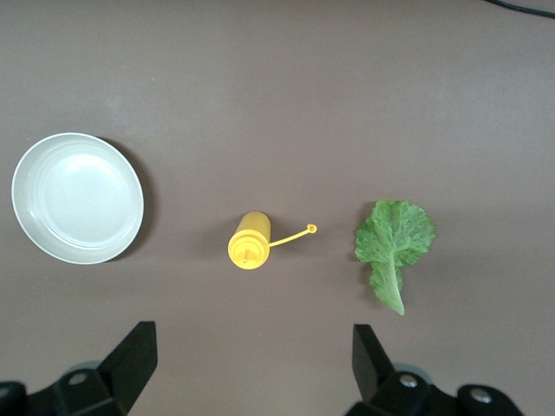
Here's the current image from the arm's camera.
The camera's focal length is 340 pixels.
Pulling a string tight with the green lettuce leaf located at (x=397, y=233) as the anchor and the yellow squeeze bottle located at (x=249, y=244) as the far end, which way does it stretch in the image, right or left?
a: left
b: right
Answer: a
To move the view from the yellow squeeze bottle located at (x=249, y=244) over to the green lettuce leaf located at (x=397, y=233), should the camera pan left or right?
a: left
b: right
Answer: b
